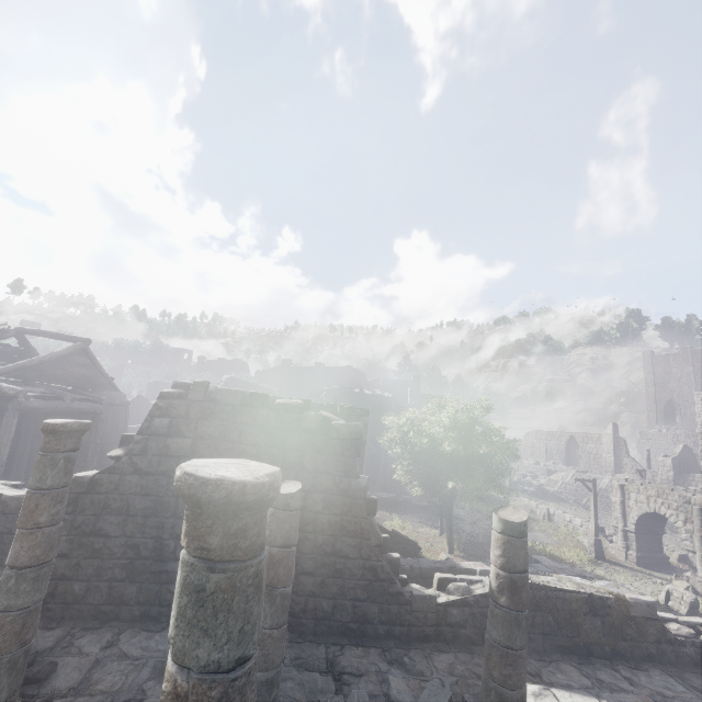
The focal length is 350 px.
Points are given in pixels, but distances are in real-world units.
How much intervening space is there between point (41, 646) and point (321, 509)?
5.31 m

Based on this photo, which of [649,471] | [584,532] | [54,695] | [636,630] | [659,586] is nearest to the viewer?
[54,695]

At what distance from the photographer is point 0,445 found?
45.4 ft

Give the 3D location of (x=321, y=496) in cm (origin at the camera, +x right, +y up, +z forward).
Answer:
(-65, -323, 781)

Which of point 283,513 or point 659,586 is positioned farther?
point 659,586

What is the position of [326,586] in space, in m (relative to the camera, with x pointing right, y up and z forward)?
(-0.53, -5.01, 7.47)

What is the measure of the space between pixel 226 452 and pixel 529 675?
7.50 m

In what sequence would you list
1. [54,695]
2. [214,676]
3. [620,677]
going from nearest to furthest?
1. [214,676]
2. [54,695]
3. [620,677]

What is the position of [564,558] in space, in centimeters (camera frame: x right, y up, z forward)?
(1294, -1261, 2130)

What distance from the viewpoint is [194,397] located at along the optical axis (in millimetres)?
7969

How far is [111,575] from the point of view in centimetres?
716

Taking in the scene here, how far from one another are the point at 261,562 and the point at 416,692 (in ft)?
20.9

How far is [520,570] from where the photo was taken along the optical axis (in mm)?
5320

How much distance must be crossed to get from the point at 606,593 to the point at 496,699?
4905 millimetres

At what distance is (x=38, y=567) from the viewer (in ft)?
16.0

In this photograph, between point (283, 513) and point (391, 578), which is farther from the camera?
point (391, 578)

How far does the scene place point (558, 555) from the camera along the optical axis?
2161 centimetres

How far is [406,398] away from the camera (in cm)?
5834

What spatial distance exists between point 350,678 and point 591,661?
535 cm

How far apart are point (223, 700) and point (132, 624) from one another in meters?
7.29

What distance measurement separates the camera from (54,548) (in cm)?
507

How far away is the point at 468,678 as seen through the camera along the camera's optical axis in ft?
21.5

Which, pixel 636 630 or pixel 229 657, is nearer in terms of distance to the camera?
pixel 229 657
